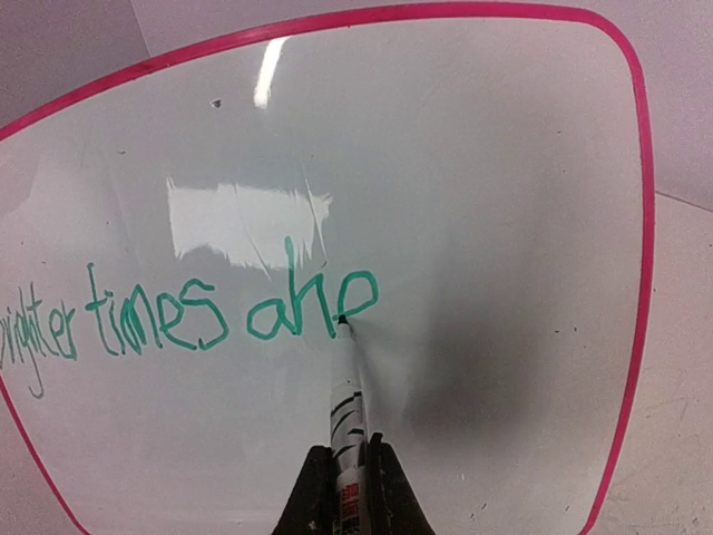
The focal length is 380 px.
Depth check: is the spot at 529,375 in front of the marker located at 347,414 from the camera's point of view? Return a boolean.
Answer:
false
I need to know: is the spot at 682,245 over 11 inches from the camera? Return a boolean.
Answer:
false
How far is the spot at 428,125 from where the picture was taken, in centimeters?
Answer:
11.7 centimeters
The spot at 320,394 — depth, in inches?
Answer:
5.7 inches
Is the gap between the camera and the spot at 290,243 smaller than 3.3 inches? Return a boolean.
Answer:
false
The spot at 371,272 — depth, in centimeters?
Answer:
13.0 centimeters
